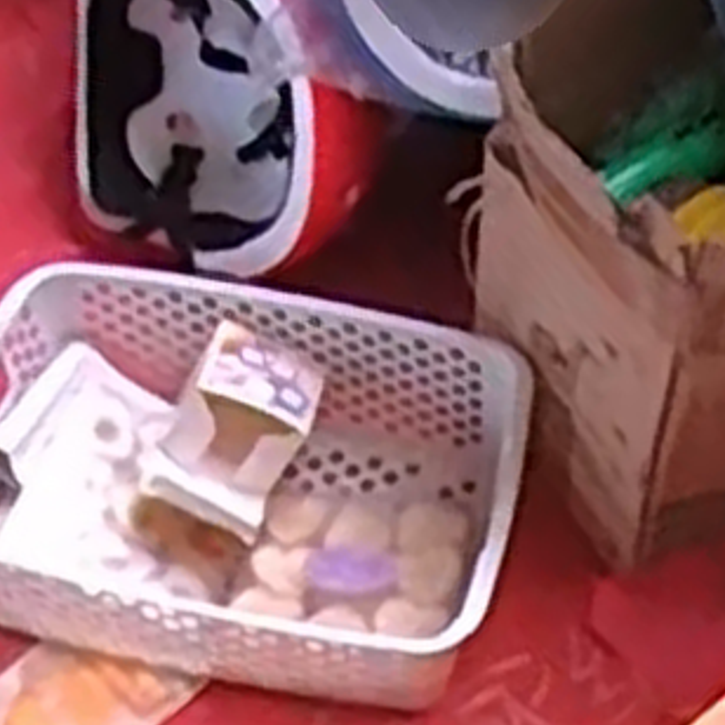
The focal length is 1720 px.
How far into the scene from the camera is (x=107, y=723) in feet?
2.998

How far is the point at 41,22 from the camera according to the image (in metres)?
1.224

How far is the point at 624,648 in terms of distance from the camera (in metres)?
0.914

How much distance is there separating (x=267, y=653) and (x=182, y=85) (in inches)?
15.89

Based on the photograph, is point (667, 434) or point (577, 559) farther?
point (577, 559)

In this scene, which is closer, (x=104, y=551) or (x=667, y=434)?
(x=667, y=434)

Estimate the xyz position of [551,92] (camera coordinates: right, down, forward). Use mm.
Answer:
(99, -141, 891)

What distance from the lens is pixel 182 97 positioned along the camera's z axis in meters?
1.113

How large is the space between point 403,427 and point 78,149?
29.1 cm

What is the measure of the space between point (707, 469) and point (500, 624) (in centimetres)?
13.8

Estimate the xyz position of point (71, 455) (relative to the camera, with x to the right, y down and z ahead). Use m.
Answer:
(-0.159, 0.050, 0.978)

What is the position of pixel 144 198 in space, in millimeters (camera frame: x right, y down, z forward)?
(-135, -102, 1088)

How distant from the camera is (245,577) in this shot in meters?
0.928

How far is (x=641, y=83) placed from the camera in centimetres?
93.7

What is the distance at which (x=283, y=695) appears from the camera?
2.994ft

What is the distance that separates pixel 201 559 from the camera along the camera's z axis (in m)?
0.971

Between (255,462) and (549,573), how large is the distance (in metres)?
0.169

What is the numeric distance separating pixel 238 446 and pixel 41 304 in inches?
5.73

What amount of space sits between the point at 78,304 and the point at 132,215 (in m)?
0.107

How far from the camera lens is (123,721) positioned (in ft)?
3.005
